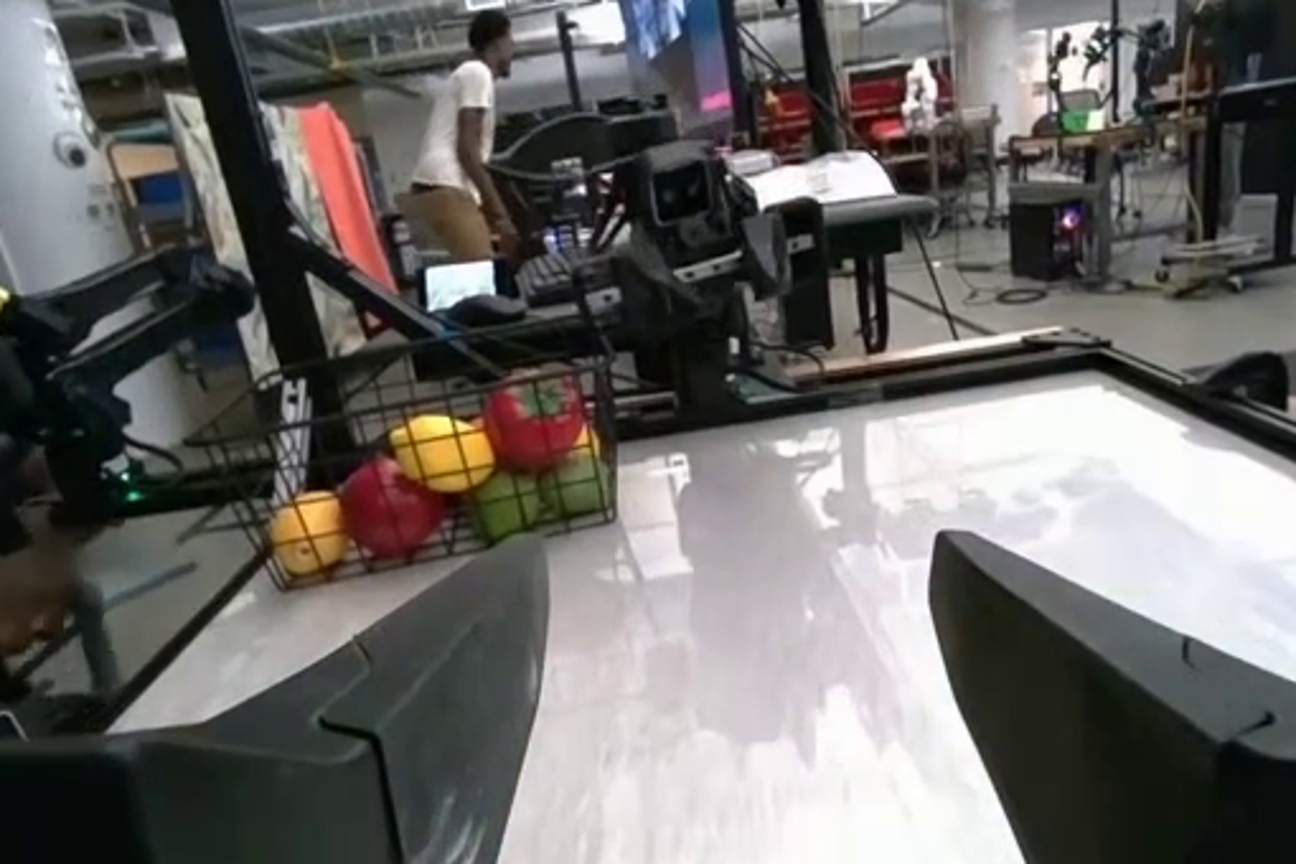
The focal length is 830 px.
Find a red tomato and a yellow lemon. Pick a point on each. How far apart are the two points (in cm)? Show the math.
Red tomato: pixel (537, 405), depth: about 59.8 cm
Yellow lemon: pixel (440, 448), depth: about 59.4 cm
Offset across the image: about 7.6 cm
Depth offset = 59.8 - 59.4 = 0.4 cm
Straight-line distance = sqrt(offset across the image^2 + depth offset^2) = sqrt(7.6^2 + 0.4^2) = 7.6 cm
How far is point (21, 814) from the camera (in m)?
0.036
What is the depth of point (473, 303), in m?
1.096
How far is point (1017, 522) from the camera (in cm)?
51.6
